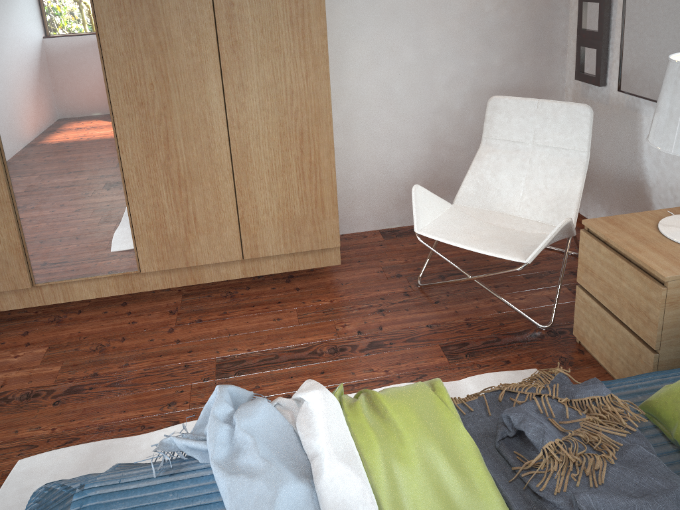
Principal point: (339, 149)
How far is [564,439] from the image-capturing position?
4.26ft

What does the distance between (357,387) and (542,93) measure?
6.49ft

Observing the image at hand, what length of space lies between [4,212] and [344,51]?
5.59 feet

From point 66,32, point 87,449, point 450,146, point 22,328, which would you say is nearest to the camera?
point 87,449

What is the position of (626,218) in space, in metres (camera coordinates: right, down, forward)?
(1.03, 0.25, 2.09)

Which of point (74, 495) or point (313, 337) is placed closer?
point (74, 495)

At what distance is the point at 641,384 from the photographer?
1.59 meters

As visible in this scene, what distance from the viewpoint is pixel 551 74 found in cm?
323

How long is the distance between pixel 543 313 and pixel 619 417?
1087mm

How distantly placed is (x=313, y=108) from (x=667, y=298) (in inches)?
56.5

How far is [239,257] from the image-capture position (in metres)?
2.56

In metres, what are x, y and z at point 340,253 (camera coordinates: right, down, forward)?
(0.01, 0.55, 3.06)

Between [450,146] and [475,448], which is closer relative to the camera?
[475,448]

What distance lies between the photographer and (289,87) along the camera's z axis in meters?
2.39

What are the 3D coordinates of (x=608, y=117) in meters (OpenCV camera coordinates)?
(1.35, -0.16, 2.91)

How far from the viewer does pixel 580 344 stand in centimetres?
222

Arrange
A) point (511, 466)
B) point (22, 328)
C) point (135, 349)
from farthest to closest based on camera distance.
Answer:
point (22, 328), point (135, 349), point (511, 466)

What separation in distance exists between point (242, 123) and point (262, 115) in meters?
0.09

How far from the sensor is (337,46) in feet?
9.76

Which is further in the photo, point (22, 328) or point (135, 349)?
point (22, 328)

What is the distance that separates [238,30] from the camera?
229cm

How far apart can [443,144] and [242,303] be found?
1.39m

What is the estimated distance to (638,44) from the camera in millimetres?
2579
